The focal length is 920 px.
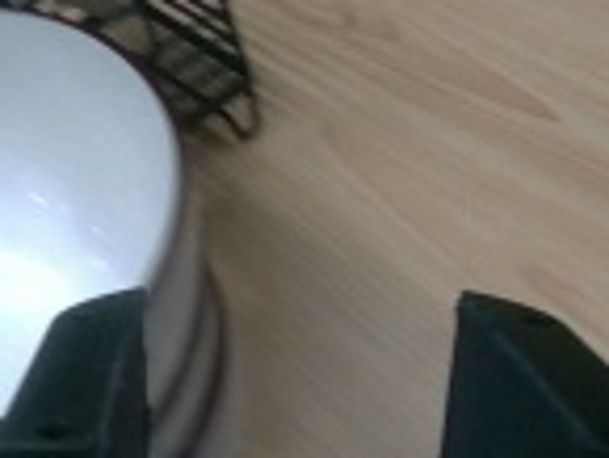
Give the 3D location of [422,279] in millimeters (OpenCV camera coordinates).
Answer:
(34, 16, 276)

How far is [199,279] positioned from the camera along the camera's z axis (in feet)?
0.553

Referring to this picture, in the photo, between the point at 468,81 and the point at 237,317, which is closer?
the point at 237,317

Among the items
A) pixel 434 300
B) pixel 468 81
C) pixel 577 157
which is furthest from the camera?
pixel 468 81

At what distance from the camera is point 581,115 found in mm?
312

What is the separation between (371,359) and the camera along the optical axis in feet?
0.853

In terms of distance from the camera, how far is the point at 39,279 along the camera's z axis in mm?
201

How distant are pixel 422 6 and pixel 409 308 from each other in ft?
0.470

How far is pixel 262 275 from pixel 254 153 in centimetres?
5.5

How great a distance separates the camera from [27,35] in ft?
0.608

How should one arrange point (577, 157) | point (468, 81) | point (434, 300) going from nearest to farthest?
1. point (434, 300)
2. point (577, 157)
3. point (468, 81)

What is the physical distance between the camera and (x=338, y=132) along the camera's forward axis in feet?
1.066

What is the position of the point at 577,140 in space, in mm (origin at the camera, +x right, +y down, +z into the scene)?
(85, -27, 305)

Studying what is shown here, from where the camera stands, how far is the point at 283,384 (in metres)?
0.258

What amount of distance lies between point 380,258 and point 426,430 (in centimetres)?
6.2

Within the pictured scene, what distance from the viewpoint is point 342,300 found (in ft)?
0.906

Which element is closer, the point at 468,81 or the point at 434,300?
the point at 434,300

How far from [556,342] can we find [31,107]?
0.135m

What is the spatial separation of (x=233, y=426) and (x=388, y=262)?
0.100 m

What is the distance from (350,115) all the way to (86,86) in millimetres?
159

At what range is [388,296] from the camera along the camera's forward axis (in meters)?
0.274

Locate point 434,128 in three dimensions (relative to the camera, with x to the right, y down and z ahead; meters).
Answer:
(0.043, -0.033, 0.318)
